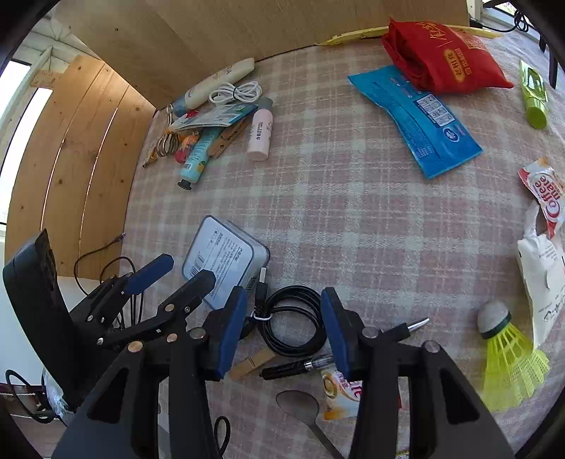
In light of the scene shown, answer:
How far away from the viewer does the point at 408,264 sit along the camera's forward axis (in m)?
0.133

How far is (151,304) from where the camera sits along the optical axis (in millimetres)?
256

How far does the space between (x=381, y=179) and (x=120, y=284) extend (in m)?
0.238

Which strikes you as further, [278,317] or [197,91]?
[197,91]

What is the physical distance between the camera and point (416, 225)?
134 mm

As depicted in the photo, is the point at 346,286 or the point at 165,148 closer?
the point at 346,286

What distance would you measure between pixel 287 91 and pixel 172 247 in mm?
229

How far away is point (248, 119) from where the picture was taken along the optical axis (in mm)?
216

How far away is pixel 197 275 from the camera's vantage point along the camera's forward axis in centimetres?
15.3

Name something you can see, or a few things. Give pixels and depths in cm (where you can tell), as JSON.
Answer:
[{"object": "coiled black cable", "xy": [291, 320]}, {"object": "wooden clothespin", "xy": [253, 364], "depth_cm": 16.2}, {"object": "black pen", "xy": [287, 369], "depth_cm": 14.7}, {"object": "red pouch", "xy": [441, 58]}]

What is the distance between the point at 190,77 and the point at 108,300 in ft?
1.129

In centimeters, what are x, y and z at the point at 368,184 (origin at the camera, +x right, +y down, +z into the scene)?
(6.5, -3.9, 15.4)

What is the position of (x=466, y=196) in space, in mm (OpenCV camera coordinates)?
(136, -29, 117)

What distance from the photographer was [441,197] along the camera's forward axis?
0.127 meters

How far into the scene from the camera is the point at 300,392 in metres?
0.150

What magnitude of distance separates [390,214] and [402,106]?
0.096 meters

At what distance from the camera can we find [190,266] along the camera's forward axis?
0.191 meters
